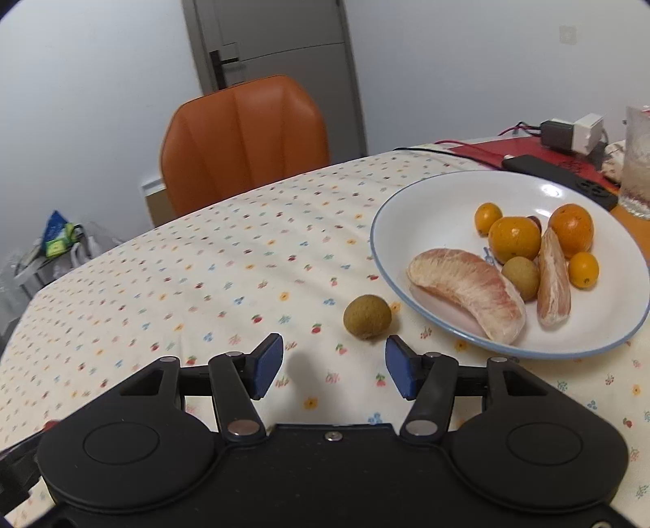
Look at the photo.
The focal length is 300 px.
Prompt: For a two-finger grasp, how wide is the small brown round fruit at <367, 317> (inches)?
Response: 1.1 in

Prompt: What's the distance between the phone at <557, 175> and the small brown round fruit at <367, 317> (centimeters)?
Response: 33.6 cm

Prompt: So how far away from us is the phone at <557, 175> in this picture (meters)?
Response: 0.301 m

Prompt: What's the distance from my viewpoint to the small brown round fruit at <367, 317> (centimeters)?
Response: 16.9 cm

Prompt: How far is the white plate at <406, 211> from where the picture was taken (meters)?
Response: 0.232 m

